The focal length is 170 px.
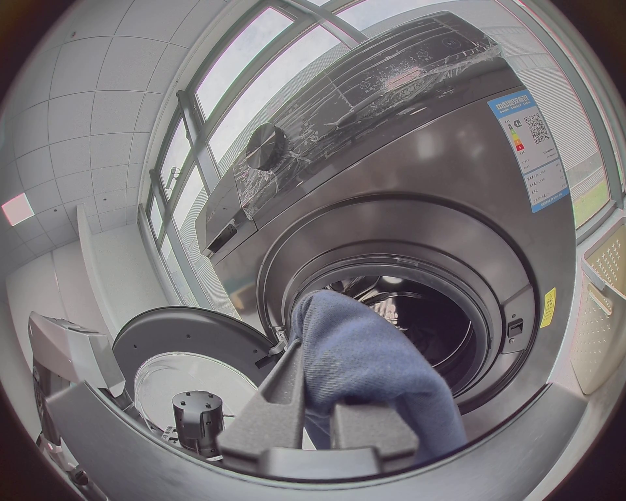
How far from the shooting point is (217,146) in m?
1.29

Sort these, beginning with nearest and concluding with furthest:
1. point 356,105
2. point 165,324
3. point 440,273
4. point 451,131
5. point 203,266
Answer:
point 451,131
point 356,105
point 440,273
point 165,324
point 203,266

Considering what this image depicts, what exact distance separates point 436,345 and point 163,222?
3.39m

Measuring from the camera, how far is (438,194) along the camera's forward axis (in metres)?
0.13

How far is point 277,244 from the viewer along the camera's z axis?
9.25 inches

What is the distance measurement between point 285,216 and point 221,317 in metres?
0.23

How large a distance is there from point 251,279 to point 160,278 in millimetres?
4149

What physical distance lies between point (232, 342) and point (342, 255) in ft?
0.83

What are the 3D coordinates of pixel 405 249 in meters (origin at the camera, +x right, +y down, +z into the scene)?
(0.096, 0.000, 0.163)

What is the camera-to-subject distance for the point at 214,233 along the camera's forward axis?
0.948 ft

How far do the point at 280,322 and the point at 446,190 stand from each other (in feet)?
1.06

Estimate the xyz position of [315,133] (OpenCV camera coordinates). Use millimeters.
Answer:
(2, -118, 152)

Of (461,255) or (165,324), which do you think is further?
(165,324)

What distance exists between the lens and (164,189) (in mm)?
1926

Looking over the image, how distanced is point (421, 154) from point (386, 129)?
0.04m

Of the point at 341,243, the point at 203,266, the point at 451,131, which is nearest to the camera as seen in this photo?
the point at 451,131

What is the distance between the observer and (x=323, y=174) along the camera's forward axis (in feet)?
0.55

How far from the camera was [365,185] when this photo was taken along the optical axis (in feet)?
0.51

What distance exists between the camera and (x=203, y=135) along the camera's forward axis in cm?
128.3

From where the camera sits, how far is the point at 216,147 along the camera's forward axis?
129.7 centimetres

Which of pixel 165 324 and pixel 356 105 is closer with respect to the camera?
pixel 356 105

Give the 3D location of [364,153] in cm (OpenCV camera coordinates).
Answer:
(4.7, -9.1, 14.3)

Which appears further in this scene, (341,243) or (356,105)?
(341,243)
